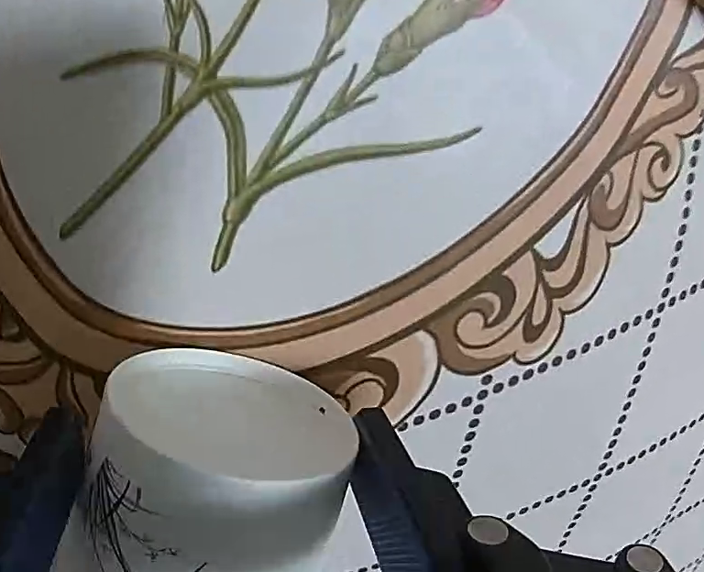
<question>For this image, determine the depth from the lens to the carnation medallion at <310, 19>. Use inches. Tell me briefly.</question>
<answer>It's roughly 4.4in from the lens.</answer>
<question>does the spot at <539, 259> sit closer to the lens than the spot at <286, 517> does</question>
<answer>no</answer>
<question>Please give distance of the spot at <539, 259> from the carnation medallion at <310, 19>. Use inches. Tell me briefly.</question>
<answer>About 3.3in apart.</answer>
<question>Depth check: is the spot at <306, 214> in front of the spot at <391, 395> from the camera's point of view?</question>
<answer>yes</answer>
